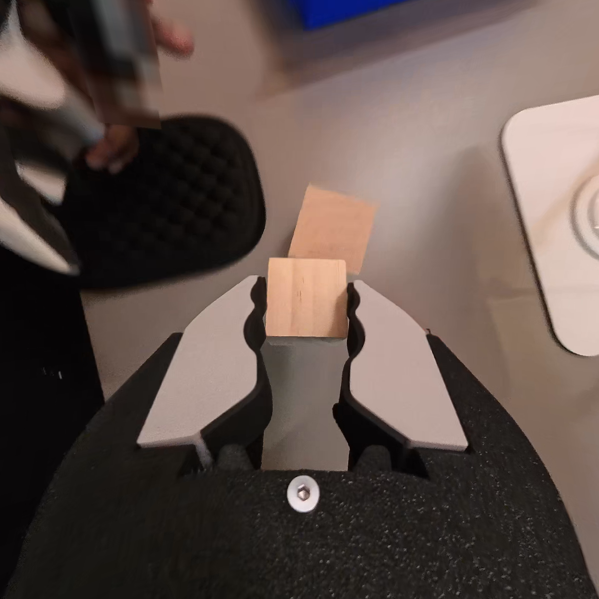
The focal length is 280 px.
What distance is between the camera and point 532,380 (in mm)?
234

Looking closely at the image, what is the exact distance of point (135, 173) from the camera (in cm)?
22.2

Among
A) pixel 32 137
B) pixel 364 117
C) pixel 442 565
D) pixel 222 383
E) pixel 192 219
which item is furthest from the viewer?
pixel 364 117

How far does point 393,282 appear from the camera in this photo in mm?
238

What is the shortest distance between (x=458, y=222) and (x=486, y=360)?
0.405 feet

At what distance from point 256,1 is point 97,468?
360 millimetres

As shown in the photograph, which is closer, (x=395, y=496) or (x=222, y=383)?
(x=395, y=496)

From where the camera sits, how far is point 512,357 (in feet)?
0.771

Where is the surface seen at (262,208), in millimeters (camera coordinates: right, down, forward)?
(-30, -75, 229)

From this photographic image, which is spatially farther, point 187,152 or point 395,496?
point 187,152

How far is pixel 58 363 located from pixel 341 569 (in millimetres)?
275

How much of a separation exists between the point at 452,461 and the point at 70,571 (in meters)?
0.068

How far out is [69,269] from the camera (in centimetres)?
12.0

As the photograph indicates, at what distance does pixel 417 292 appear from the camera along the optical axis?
238mm

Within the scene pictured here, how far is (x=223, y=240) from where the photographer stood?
0.722ft

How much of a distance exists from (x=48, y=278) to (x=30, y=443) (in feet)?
0.431

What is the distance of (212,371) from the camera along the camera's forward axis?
7.9cm

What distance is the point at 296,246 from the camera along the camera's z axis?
0.616 ft

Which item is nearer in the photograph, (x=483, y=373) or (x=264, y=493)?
(x=264, y=493)

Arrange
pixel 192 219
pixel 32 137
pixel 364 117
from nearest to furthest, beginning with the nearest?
pixel 32 137 < pixel 192 219 < pixel 364 117

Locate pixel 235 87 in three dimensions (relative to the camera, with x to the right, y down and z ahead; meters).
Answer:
(-0.055, -0.187, 0.247)

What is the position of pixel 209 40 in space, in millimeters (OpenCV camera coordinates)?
(-79, -229, 249)

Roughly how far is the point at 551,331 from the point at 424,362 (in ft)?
0.795
